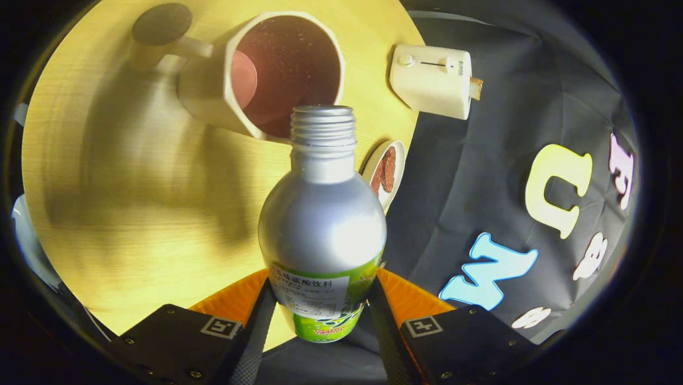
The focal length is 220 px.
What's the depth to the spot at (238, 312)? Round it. The depth is 0.08 m.
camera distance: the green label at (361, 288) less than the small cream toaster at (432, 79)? yes
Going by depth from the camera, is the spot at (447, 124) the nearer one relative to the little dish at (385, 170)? no
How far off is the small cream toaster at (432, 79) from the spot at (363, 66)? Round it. 0.15 m or so.
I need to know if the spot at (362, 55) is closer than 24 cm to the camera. no
